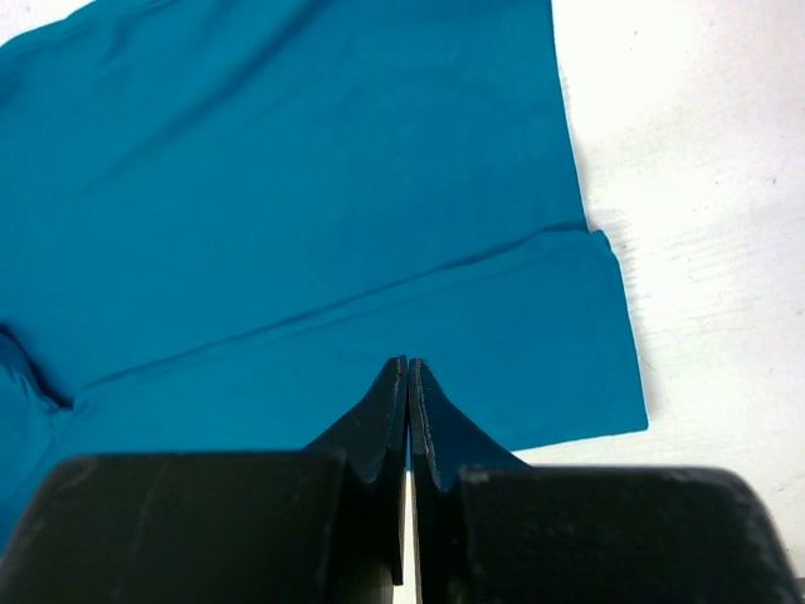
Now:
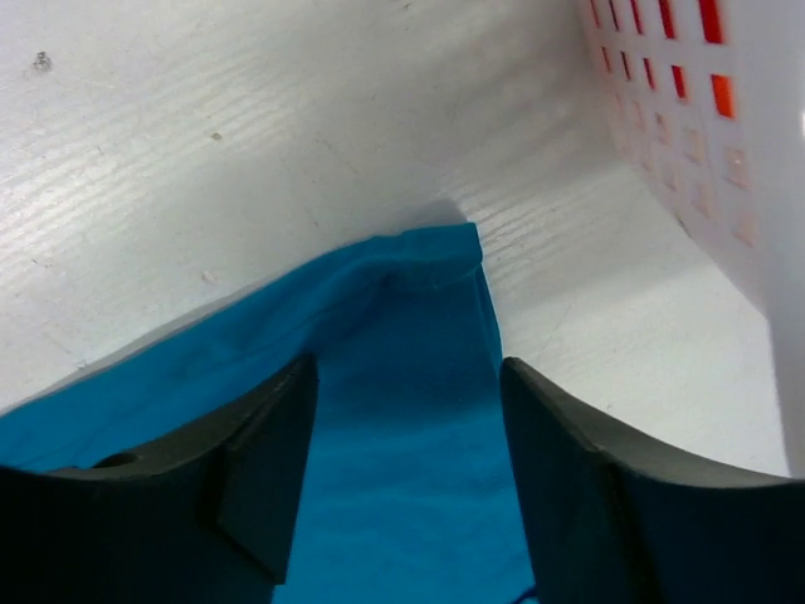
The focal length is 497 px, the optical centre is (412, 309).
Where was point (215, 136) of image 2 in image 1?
out of view
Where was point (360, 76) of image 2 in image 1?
out of view
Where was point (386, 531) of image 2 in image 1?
[429, 120]
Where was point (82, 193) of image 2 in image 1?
out of view
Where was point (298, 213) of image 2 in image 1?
out of view
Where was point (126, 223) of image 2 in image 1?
out of view
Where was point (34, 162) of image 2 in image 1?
out of view
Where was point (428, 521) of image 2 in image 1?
[462, 118]
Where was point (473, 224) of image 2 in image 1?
out of view
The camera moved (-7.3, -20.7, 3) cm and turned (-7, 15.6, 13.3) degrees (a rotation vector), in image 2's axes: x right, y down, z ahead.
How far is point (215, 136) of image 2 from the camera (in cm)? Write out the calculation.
Match in image 1: out of view, so can't triangulate
Estimated depth ≈ 12.7 cm
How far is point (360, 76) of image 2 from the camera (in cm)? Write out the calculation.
Match in image 1: out of view, so can't triangulate
Estimated depth ≈ 12.7 cm
